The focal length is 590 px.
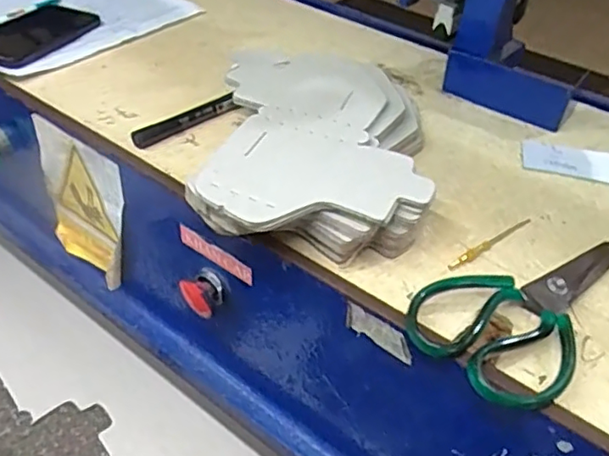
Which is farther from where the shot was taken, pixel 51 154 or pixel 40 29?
pixel 40 29

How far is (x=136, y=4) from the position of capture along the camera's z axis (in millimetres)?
778

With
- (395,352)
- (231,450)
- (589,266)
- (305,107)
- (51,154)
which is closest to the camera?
(395,352)

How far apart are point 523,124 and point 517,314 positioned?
0.272 meters

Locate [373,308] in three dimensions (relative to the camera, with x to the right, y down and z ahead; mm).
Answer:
(47, 55, 400)

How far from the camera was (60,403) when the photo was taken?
0.681 metres

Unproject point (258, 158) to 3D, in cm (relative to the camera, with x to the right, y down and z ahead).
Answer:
(-3.5, -5.3, 45.3)

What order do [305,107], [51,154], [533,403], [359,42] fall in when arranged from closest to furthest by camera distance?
[533,403] → [305,107] → [51,154] → [359,42]

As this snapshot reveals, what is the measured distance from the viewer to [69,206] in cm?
61.4

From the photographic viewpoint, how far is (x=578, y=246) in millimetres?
470

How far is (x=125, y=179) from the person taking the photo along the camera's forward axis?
0.519 meters

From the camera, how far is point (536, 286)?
0.421m

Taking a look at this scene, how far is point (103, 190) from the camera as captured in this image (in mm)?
551

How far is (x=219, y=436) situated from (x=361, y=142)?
0.374 metres

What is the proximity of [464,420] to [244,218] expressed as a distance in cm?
20.0

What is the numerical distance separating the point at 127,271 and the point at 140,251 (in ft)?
0.139

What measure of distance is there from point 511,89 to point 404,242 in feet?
0.942

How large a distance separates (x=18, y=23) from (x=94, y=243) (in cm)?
27.6

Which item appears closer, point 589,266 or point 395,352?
point 395,352

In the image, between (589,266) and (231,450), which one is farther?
(231,450)

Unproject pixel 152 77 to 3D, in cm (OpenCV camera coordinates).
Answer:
(-16.4, -16.2, 63.8)

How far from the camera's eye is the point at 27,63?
2.078ft

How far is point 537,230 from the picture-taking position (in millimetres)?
488
